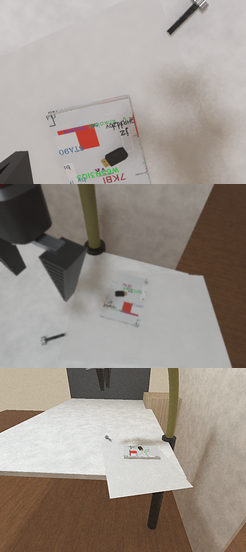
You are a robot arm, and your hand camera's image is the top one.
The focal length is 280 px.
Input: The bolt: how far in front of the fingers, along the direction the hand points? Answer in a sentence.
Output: The fingertips would draw level with the bolt after a forward move of 0.289 m.
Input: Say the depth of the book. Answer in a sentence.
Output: In this image, the depth of the book is roughly 0.417 m.
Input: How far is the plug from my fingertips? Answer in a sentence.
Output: Right now, the plug is 0.339 m from the gripper tips.
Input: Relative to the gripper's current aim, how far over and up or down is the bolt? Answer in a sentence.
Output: In the wrist camera view, aligning the jaws with the bolt takes a move of 0.065 m to the right and 0.025 m up.
